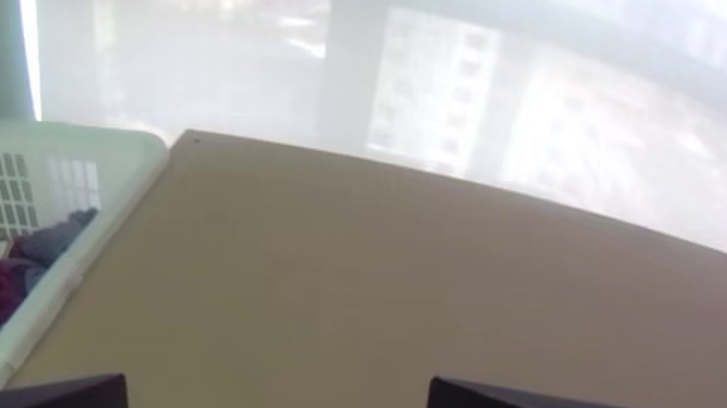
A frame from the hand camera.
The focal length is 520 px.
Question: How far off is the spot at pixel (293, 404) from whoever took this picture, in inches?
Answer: 12.3 in

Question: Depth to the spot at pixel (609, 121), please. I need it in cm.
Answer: 74.5 cm

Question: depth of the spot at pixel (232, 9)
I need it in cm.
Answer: 71.1 cm

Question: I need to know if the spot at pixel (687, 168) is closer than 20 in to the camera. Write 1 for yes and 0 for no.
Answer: 0

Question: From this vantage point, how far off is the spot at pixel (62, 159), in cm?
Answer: 56.0 cm

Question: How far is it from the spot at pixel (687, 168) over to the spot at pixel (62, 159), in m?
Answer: 0.950 m

